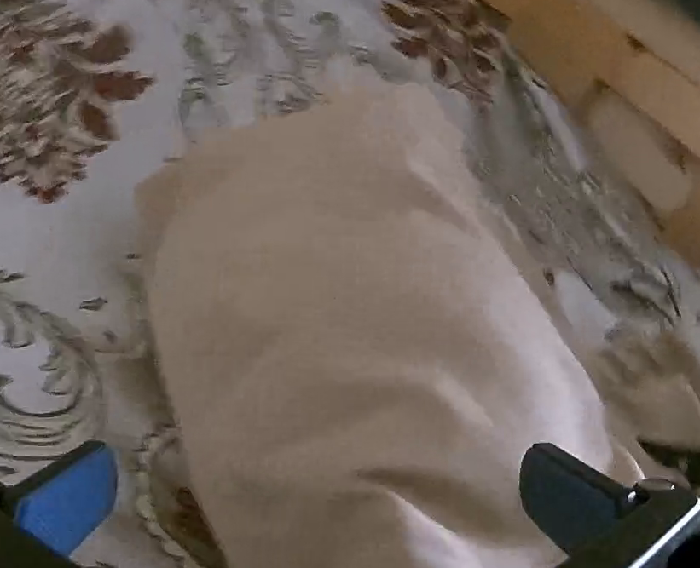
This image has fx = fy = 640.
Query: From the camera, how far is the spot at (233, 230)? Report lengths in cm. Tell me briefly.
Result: In this image, the depth of the spot at (233, 230) is roughly 24.3 cm.
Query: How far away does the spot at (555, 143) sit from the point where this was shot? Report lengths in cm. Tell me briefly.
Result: The z-distance from the camera to the spot at (555, 143) is 54.0 cm.
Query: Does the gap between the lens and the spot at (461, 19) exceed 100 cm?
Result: No.
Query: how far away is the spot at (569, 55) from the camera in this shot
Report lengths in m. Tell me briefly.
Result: The estimated depth of the spot at (569, 55) from the camera is 0.596 m.
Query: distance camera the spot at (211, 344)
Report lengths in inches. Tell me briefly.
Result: Measured from the camera, the spot at (211, 344) is 8.7 in away.
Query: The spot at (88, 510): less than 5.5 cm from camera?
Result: No.
